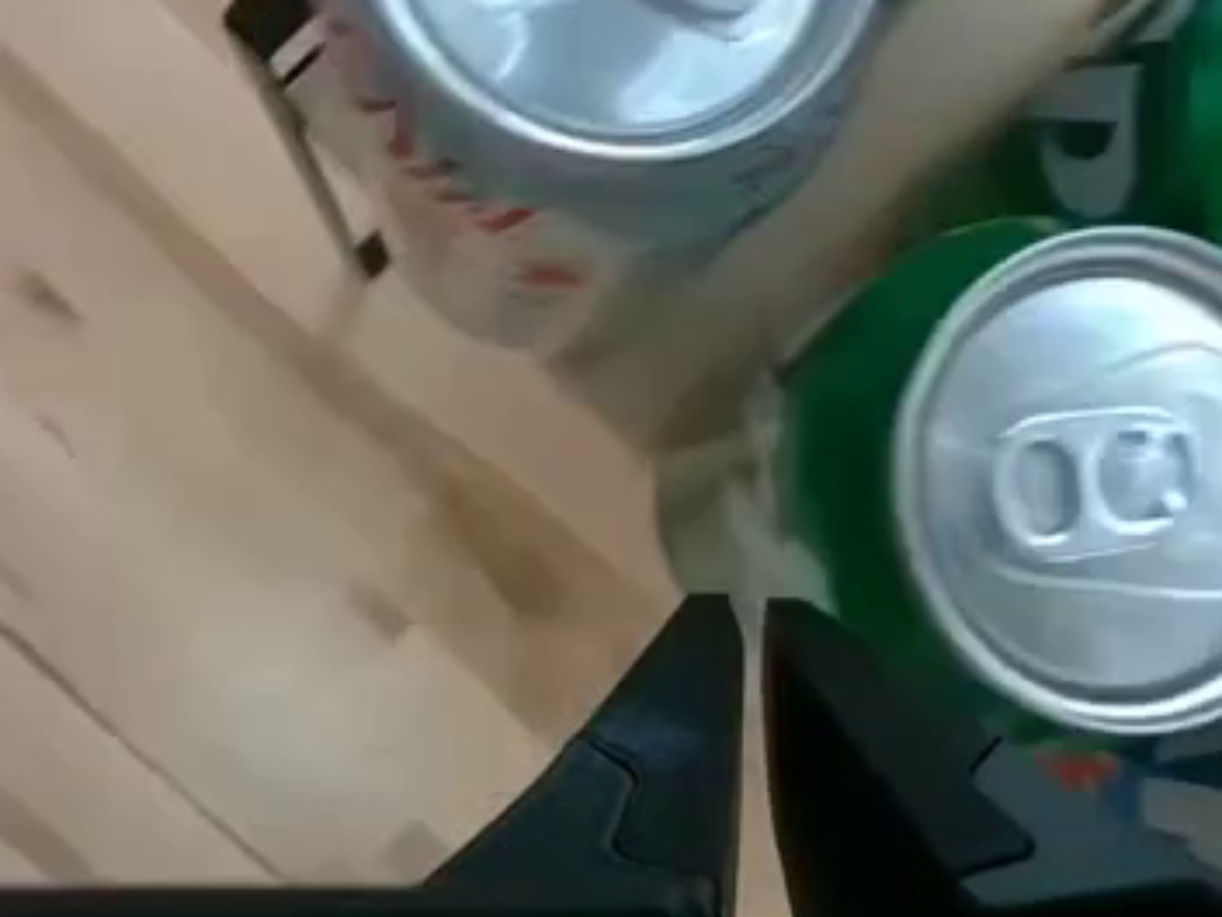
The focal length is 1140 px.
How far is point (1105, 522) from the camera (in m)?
0.12
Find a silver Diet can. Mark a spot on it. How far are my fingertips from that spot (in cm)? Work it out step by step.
Where the fingertips would meet: pixel (776, 657), depth ≈ 10.9 cm
Silver Diet can: pixel (598, 1), depth ≈ 11.4 cm
Forward = object depth − fingertip depth = 11.4 − 10.9 = 0.5 cm
Right of the fingertips ≈ -1.7 cm
Down from the fingertips ≈ -6.5 cm
Total distance = √(forward² + right² + down²) = √(0.5² + (-1.7)² + (-6.5)²) = 6.7 cm
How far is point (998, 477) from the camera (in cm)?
11.7
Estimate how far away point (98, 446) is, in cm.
35.4
